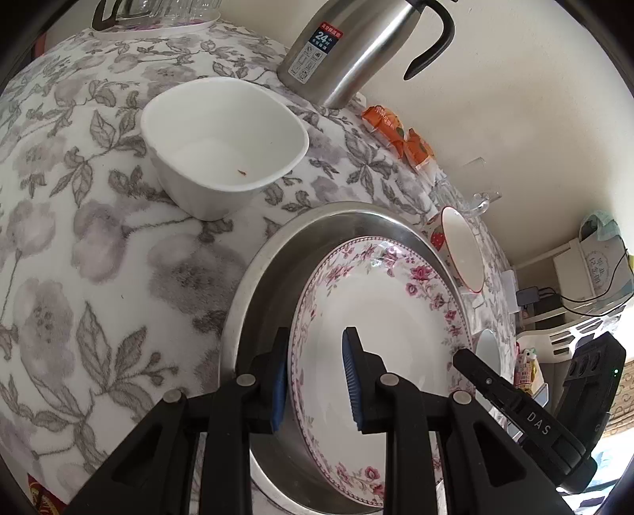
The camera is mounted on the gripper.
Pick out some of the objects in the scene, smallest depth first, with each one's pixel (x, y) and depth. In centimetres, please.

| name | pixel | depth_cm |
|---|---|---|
| stainless steel basin | [266, 299] | 11.5 |
| white bowl | [213, 144] | 18.5 |
| white floral plate | [401, 311] | 19.1 |
| red and white bowl | [448, 231] | 28.3 |
| orange snack packet | [379, 121] | 30.4 |
| drinking glass | [473, 205] | 32.4 |
| orange snack packet | [418, 153] | 33.5 |

